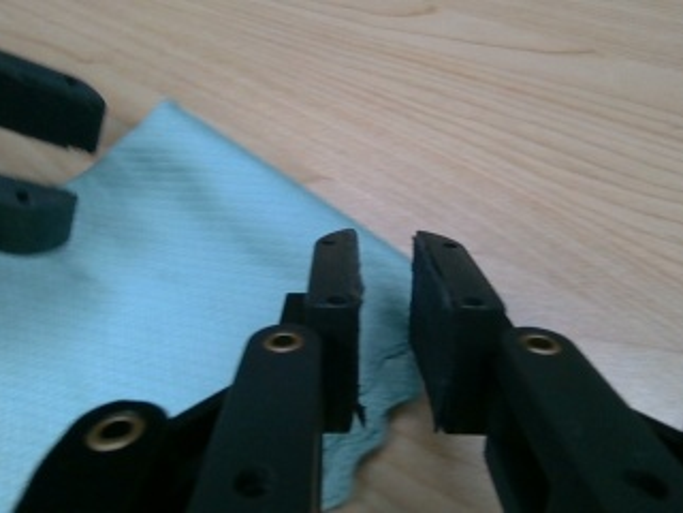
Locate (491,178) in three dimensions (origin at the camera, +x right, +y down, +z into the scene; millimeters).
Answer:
(47, -24, 143)

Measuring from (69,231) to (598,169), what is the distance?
0.154m

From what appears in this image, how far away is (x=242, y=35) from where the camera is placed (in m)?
0.203

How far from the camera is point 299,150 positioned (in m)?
0.161

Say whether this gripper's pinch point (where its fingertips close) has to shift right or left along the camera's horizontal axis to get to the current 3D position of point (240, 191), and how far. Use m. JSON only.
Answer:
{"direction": "left", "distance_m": 0.042}

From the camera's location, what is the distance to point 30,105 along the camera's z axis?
0.139 meters

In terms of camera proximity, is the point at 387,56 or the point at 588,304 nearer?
the point at 588,304

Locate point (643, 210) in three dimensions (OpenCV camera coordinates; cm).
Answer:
(8.6, -1.3, 13.0)

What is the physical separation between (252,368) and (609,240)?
0.108 m

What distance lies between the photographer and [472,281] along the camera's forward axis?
0.079m

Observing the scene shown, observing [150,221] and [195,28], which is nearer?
[150,221]

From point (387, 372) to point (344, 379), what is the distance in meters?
0.027

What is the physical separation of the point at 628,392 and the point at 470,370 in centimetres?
5.8

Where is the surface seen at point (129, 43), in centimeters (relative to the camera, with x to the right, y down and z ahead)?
(-9.7, -9.8, 21.3)

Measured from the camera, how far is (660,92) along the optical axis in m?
0.152

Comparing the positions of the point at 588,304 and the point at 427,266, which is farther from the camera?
the point at 588,304

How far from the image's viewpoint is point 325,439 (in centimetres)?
10.9

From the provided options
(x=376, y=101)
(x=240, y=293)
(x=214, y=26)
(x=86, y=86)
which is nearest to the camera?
(x=240, y=293)

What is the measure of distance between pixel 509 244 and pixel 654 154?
56 millimetres

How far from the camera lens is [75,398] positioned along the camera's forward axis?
0.374 ft

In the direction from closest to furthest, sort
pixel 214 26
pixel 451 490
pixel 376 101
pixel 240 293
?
1. pixel 451 490
2. pixel 240 293
3. pixel 376 101
4. pixel 214 26

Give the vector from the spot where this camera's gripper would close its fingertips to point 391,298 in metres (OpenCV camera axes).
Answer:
(0.001, 0.003, -0.008)

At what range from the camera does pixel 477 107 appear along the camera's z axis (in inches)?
6.30

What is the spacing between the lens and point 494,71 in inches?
6.61

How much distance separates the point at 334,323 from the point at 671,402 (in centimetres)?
8.5

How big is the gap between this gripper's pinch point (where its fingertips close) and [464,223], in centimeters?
3.9

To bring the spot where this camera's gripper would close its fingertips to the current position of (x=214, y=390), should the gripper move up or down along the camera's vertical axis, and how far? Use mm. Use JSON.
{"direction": "down", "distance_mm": 23}
